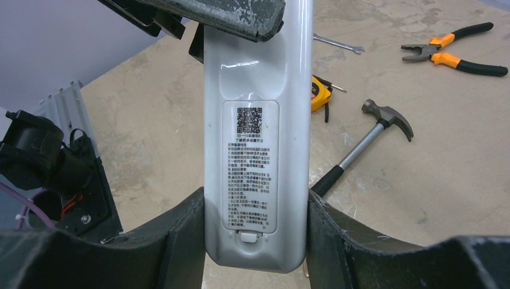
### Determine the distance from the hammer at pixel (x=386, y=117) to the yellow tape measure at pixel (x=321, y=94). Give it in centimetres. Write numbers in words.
ten centimetres

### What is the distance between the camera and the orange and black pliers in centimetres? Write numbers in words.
forty-one centimetres

